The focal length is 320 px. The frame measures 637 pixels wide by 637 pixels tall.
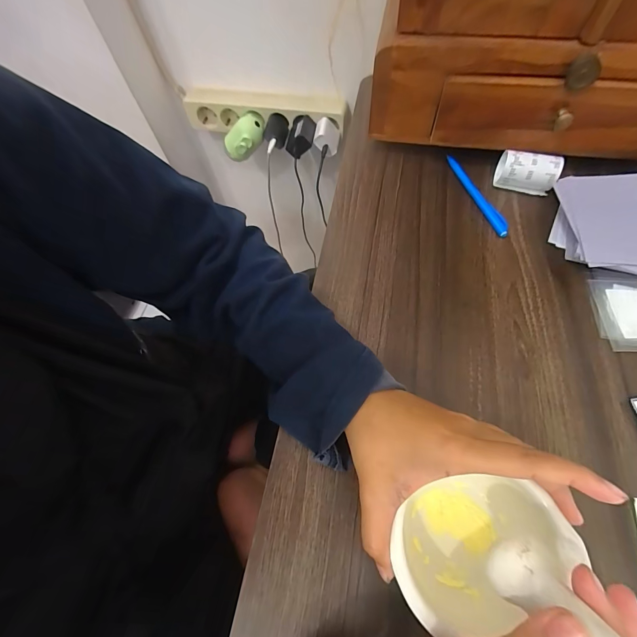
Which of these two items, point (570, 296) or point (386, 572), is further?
point (570, 296)

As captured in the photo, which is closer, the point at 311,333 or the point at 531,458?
the point at 531,458

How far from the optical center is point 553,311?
0.984ft

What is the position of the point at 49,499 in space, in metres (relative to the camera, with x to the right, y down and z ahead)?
(-0.161, 0.108, 0.190)

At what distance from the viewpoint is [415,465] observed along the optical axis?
0.178m

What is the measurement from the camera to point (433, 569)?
19.9cm

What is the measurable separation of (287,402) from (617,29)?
422mm

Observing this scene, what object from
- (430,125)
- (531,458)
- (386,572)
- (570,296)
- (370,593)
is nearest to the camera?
(531,458)

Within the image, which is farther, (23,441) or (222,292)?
(222,292)

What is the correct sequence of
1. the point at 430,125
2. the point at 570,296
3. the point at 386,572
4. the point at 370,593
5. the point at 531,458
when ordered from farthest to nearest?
the point at 430,125 > the point at 570,296 > the point at 370,593 > the point at 386,572 > the point at 531,458

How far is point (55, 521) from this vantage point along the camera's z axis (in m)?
0.192

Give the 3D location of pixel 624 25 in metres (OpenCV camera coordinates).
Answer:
(0.263, -0.251, 0.272)

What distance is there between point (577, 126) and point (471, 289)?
0.203 m

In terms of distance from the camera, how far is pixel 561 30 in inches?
11.11

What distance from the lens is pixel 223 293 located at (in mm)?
257

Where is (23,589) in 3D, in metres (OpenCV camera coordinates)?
(-0.156, 0.143, 0.168)

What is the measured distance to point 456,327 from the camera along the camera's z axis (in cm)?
30.0

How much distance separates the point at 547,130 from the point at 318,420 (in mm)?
383

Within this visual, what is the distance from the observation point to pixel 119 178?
193 mm

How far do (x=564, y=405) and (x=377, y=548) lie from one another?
19.7 centimetres

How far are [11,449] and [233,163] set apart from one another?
0.679 meters

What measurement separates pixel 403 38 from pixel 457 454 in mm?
377

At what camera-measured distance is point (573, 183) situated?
12.99 inches
